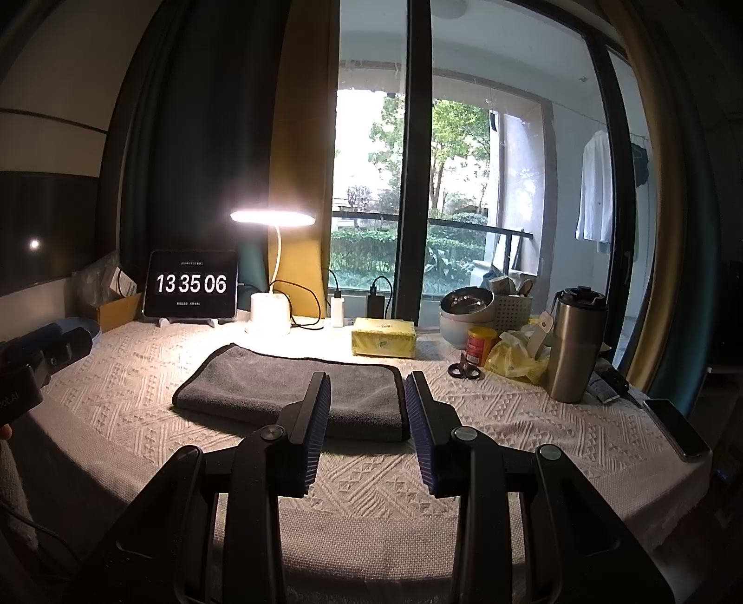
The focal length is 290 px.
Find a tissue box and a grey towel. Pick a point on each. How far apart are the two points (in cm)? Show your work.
Tissue box: pixel (372, 336), depth ≈ 52.4 cm
Grey towel: pixel (241, 384), depth ≈ 36.5 cm
Offset in the image plane ≈ 19.5 cm
Depth offset = 52.4 - 36.5 = 15.9 cm
Total distance = sqrt(offset in the image plane^2 + depth offset^2) = sqrt(19.5^2 + 15.9^2) = 25.2 cm
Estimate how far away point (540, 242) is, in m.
2.03
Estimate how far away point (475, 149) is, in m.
2.18
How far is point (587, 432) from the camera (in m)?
0.27
